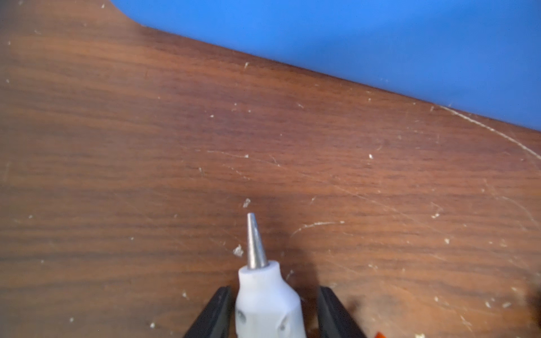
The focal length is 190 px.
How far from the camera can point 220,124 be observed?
106 millimetres

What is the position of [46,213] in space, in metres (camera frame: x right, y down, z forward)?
(-0.113, 0.015, 0.095)

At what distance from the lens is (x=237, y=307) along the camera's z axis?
82 millimetres

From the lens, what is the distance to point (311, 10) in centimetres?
6.8

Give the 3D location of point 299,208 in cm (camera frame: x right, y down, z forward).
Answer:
(1.6, 1.4, 10.3)

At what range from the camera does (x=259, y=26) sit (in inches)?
3.21

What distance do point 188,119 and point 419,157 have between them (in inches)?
5.31

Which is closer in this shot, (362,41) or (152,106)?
(362,41)

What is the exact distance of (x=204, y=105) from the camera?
10.7 centimetres

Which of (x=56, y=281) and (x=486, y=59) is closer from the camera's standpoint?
(x=486, y=59)

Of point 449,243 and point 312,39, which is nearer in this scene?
point 312,39

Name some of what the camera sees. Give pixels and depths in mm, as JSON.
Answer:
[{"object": "white glue gun", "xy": [268, 304], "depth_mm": 77}]

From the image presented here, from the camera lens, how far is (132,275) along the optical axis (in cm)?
9.4

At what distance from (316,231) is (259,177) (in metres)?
0.041

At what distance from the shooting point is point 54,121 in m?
0.101

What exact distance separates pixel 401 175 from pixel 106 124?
16.6cm

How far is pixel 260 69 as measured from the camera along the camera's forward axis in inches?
4.41

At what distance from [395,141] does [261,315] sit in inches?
4.39
